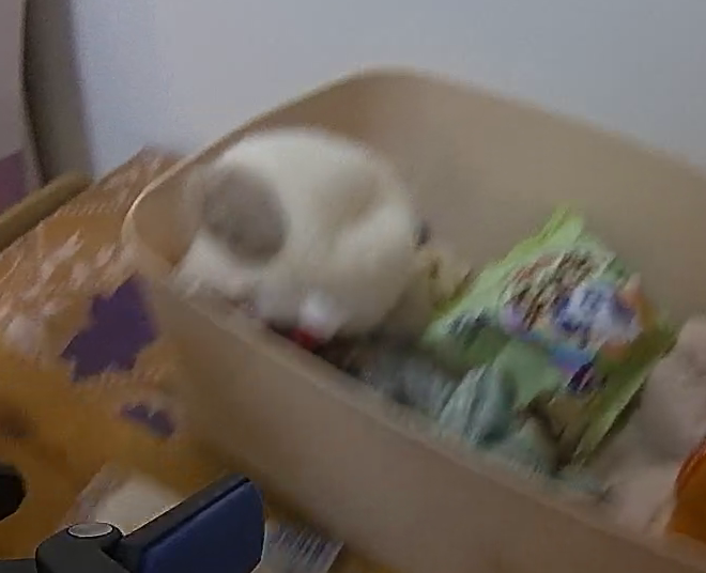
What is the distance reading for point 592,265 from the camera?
273 mm

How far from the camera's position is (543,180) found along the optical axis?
0.301 m

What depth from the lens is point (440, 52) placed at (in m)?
0.334

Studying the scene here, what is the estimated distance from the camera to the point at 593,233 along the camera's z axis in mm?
293

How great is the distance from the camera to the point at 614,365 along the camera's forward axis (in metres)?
0.247

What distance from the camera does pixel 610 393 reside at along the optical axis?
9.54 inches

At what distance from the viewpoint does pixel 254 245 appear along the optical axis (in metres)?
0.233
